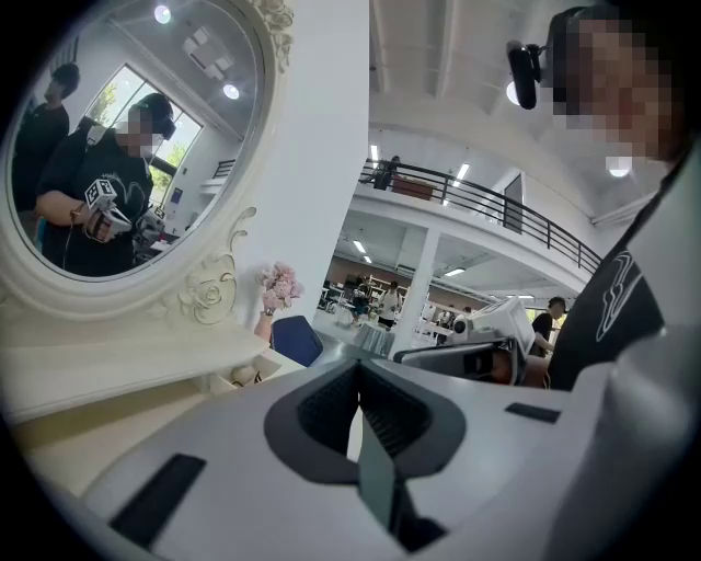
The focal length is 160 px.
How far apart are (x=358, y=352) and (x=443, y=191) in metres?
3.480

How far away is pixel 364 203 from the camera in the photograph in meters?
3.017

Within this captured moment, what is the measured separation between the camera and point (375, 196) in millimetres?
2895

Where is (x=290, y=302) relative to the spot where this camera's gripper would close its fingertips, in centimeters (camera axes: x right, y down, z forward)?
(-16.5, 0.4, 28.9)

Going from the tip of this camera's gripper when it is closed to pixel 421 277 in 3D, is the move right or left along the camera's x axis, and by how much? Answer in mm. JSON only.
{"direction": "right", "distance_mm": 1121}

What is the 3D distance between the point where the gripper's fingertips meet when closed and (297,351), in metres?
0.776

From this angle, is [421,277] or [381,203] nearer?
[421,277]

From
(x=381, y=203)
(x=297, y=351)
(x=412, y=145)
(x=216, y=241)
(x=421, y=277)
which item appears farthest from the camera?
(x=412, y=145)

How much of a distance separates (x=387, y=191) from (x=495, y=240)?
2.230 m

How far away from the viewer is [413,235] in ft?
10.878

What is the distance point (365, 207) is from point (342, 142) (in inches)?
95.70

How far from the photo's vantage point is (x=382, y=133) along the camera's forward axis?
3.558 m

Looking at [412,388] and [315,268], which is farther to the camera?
[315,268]

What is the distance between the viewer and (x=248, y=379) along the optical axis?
1.011 feet

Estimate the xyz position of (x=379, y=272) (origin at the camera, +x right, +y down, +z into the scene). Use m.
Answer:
(0.893, -0.262, 5.546)

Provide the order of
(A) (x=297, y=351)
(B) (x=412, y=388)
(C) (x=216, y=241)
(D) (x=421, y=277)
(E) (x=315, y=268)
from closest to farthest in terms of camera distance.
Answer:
(B) (x=412, y=388)
(C) (x=216, y=241)
(A) (x=297, y=351)
(E) (x=315, y=268)
(D) (x=421, y=277)

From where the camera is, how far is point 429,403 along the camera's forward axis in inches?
2.03

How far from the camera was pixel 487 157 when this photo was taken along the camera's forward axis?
297.9cm

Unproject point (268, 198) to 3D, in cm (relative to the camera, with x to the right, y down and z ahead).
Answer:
(-25.1, -24.2, 43.4)

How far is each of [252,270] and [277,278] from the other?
11.1 centimetres

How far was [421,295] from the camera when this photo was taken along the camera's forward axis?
260.4 cm

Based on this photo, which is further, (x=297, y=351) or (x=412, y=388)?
(x=297, y=351)

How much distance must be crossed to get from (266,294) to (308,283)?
491mm

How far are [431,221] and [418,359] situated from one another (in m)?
3.102

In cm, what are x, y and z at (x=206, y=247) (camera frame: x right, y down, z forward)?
(-29.9, -6.7, 26.9)

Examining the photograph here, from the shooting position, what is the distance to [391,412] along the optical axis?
7.1cm

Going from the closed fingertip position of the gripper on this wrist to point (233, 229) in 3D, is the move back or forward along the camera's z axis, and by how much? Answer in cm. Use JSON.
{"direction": "forward", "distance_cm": 21.7}
